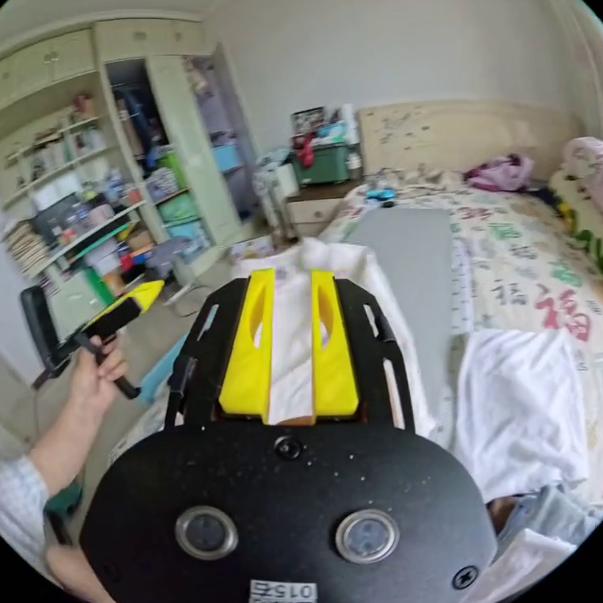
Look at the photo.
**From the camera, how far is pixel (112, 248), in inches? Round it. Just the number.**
65

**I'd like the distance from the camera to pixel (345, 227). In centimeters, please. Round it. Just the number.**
113

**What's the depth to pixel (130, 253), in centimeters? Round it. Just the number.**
176

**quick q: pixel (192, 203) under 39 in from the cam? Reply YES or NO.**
NO

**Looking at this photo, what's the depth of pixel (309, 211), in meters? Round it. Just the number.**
1.73

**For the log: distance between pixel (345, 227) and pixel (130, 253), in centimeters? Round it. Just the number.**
201

